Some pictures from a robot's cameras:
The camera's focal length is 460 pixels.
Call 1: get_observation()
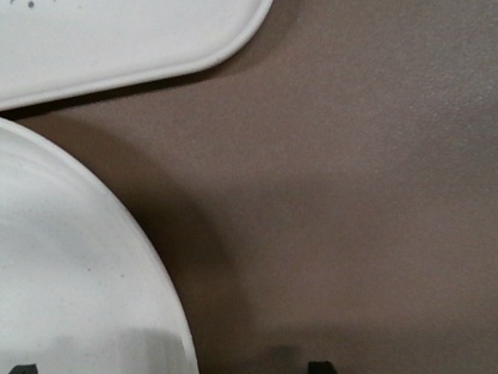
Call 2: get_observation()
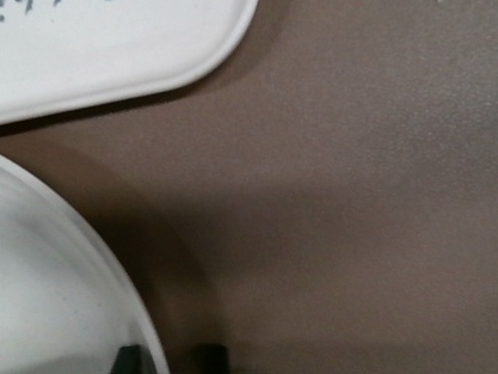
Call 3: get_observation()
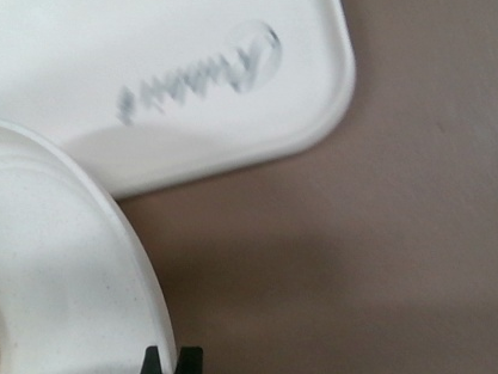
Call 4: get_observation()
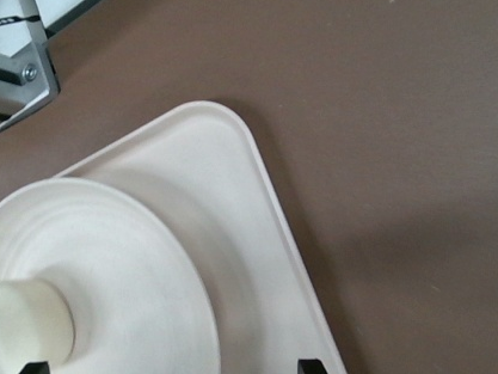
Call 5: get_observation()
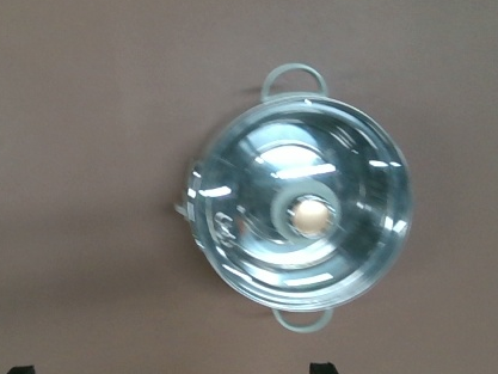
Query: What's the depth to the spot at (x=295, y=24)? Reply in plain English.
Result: Around 62.2 centimeters.
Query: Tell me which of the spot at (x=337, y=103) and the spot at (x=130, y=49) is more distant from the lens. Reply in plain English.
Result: My answer is the spot at (x=130, y=49).
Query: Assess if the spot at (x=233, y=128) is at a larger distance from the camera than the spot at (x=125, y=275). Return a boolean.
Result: false
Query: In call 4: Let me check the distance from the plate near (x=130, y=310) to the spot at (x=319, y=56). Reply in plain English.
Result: approx 18.6 centimeters
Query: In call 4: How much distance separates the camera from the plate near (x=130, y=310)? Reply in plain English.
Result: Maybe 28.1 centimeters.
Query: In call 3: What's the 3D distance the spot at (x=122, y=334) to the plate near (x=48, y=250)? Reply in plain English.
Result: About 5.4 centimeters, straight-line.
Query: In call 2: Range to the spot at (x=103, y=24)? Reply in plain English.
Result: Its depth is about 15.1 centimeters.
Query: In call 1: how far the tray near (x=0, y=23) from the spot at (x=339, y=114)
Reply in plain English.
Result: It comes to 13.1 centimeters.
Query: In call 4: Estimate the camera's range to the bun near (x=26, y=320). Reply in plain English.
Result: Roughly 28.0 centimeters from the viewpoint.
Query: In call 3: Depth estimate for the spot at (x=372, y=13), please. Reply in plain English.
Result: That's 20.6 centimeters.
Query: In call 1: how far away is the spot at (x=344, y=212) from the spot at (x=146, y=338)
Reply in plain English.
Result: The distance is about 8.4 centimeters.
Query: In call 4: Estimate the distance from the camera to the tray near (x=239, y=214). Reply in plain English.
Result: The tray near (x=239, y=214) sits about 25.9 centimeters away.
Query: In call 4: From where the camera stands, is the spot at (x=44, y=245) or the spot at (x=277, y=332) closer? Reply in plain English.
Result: The spot at (x=277, y=332) is the nearer one.
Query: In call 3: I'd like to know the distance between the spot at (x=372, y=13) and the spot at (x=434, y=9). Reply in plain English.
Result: That's roughly 2.4 centimeters.
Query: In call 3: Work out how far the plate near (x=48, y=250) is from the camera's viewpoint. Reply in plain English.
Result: 20.2 centimeters.
